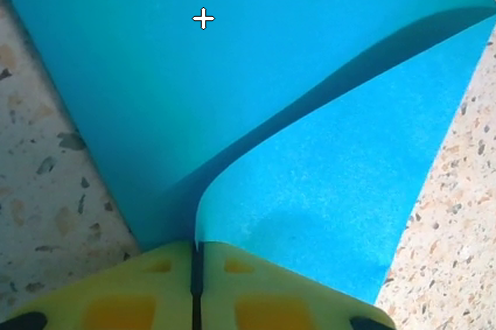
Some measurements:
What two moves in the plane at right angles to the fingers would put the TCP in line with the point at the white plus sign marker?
Right by 0.1 cm and up by 4.8 cm.

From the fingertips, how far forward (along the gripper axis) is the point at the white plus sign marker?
1.4 cm.

